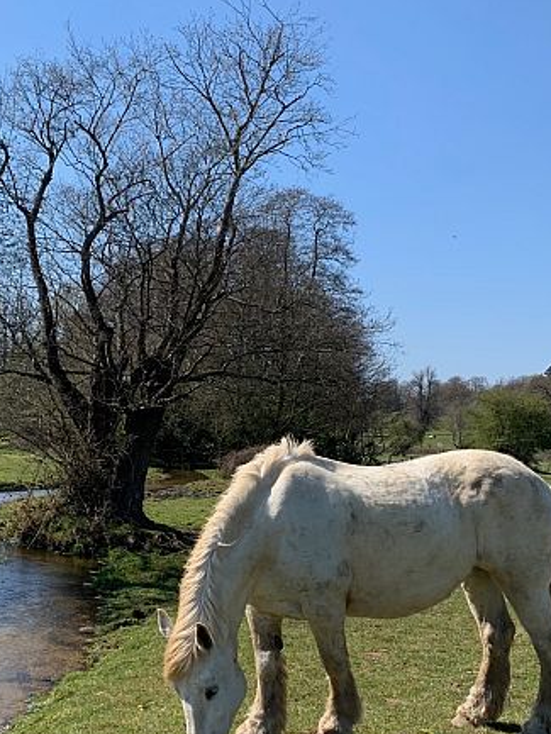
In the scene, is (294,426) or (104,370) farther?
(294,426)

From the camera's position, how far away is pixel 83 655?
10333 millimetres

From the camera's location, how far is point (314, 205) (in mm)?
37617

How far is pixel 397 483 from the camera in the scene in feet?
21.8

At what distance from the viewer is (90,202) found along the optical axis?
20.9 m

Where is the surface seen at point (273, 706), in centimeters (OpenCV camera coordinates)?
(0, 264, 622)

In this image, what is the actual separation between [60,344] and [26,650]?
11.5 m

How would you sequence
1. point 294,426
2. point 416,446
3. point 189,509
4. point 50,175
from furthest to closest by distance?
point 416,446 → point 294,426 → point 189,509 → point 50,175

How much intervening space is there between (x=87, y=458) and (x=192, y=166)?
7510mm

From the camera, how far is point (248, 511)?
6168 millimetres

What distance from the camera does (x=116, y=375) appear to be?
67.2 feet

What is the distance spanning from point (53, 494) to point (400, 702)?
51.0ft

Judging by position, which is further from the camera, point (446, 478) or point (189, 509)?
point (189, 509)

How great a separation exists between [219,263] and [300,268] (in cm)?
1446

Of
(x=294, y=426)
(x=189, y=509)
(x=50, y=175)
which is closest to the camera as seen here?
(x=50, y=175)

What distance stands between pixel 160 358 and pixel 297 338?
13.3 ft

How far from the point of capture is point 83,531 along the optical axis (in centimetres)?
1918

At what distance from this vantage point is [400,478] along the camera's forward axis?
22.0ft

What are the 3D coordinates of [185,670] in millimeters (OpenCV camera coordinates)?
(-604, 2070, 5425)

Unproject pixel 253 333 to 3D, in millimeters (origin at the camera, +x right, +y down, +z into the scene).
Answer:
(-598, -839, 21815)

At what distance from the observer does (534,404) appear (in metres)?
53.6

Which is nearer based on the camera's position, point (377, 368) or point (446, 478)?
point (446, 478)

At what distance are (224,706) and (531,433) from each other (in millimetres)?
49201
